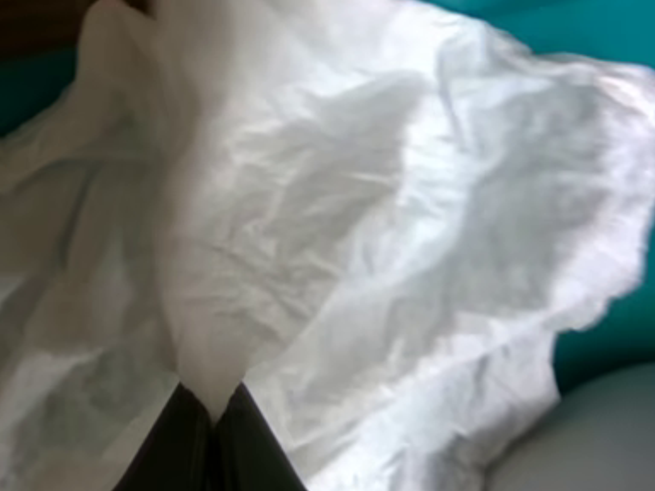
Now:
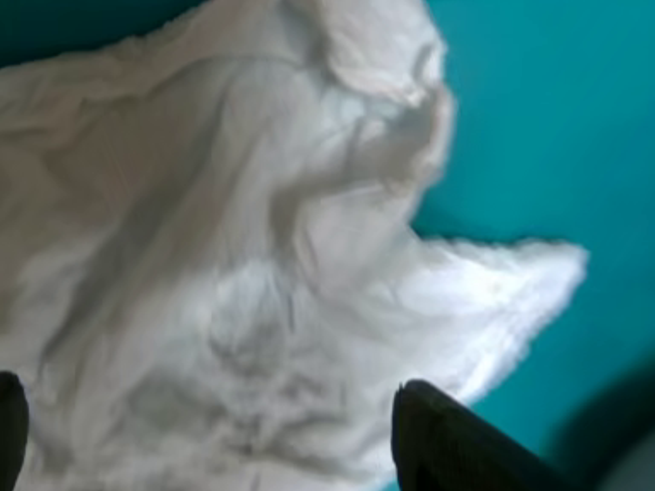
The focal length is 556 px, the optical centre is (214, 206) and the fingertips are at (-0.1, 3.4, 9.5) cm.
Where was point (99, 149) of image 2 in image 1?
out of view
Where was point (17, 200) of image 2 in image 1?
out of view
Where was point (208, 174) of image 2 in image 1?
[71, 267]
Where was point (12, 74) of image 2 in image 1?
out of view
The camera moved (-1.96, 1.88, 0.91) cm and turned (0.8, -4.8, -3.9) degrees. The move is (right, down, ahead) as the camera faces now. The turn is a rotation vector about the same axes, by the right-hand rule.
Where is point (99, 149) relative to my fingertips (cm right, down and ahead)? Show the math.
Same point in image 1: out of view, so can't triangulate
Depth by eye ≈ 11.3 cm
Right of the camera = (x - centre x) · depth / focal length = (99 - 214) · 11.3 / 556 = -2.3 cm
Down from the camera = (y - centre y) · depth / focal length = (149 - 206) · 11.3 / 556 = -1.2 cm
Offset = (right, down, depth) - fingertips = (-2.3, -1.2, 11.3) - (-0.1, 3.4, 9.5) = (-2.2, -4.6, 1.8) cm
Is that point where the fingertips would close? no
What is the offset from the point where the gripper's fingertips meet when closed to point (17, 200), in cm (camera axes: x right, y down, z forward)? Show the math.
Same point in image 1: out of view, so can't triangulate
Depth by eye ≈ 11.5 cm
Right of the camera = (x - centre x) · depth / focal length = (17 - 214) · 11.5 / 556 = -4.1 cm
Down from the camera = (y - centre y) · depth / focal length = (200 - 206) · 11.5 / 556 = -0.1 cm
Offset = (right, down, depth) - fingertips = (-4.1, -0.1, 11.5) - (-0.1, 3.4, 9.5) = (-4.0, -3.5, 2.0) cm
Is that point where the fingertips would close? no
